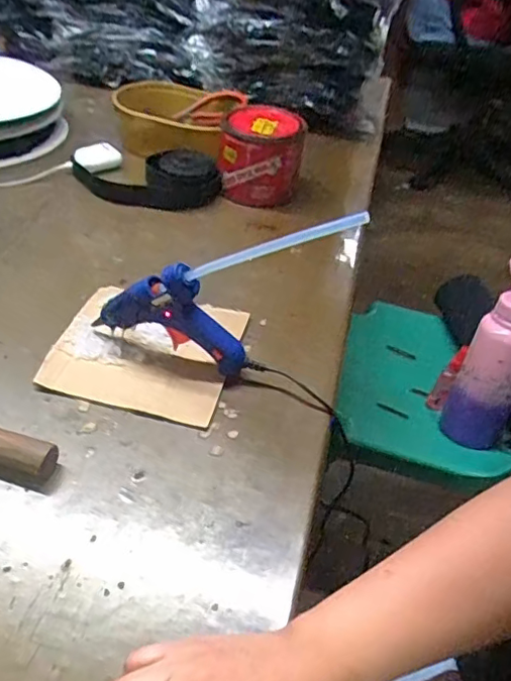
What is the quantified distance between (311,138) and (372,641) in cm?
77.6

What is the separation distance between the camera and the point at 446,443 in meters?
0.906

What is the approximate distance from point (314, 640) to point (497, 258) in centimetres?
228.7

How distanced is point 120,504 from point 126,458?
0.044 meters

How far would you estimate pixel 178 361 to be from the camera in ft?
1.717

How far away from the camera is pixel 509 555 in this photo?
0.309 metres

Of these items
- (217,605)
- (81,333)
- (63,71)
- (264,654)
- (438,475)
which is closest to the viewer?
(264,654)

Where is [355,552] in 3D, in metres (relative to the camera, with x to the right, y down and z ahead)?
(0.148, 0.316, 0.812)

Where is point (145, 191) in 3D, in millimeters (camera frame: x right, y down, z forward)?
(-144, -187, 761)

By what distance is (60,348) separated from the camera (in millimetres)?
514

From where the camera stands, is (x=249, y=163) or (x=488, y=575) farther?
(x=249, y=163)

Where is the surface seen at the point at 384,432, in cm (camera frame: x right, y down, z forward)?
(20.0, 14.9, 88.7)

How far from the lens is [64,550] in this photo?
1.199 feet

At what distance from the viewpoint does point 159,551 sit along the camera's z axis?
37.4 centimetres

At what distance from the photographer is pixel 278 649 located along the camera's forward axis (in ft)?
0.964

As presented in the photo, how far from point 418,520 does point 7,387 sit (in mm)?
622

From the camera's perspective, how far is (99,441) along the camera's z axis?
0.445 meters

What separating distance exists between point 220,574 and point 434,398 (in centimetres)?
70.2

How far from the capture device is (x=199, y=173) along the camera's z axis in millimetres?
779

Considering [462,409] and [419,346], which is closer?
[462,409]

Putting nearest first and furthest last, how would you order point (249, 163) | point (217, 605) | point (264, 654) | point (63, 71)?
1. point (264, 654)
2. point (217, 605)
3. point (249, 163)
4. point (63, 71)

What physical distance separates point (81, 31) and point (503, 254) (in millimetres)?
1819

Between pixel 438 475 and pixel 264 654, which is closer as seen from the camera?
pixel 264 654
